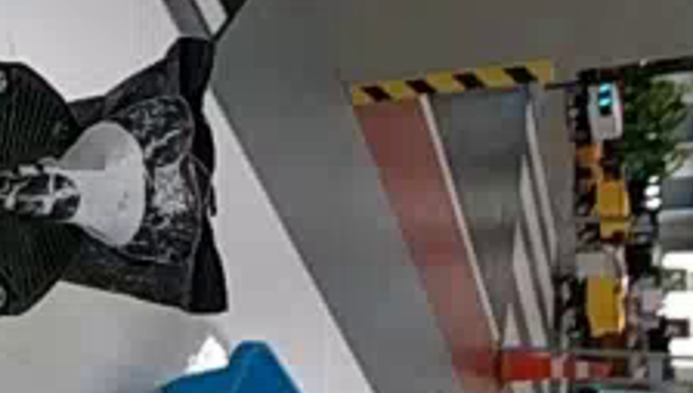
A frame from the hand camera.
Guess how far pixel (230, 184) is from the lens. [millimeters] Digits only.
563

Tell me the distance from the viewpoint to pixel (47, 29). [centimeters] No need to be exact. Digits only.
39

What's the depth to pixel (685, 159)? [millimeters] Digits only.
9007

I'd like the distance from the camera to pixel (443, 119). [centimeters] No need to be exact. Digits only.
415

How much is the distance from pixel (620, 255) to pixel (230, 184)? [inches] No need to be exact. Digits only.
348

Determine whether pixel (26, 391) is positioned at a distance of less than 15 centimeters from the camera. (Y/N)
N

